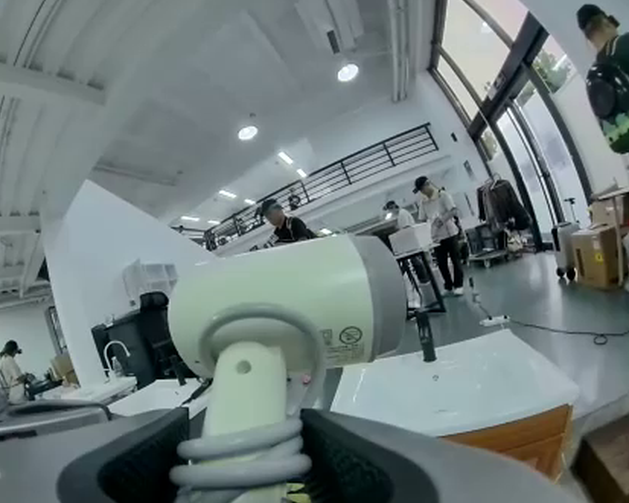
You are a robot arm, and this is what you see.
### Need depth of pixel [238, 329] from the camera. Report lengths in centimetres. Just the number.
9.7

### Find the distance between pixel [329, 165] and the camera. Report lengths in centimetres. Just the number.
656.5

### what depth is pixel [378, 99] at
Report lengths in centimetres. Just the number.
611.0

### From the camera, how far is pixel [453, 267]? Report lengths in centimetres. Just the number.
313.9

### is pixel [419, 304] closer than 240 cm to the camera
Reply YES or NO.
NO

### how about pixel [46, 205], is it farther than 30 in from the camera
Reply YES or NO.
YES

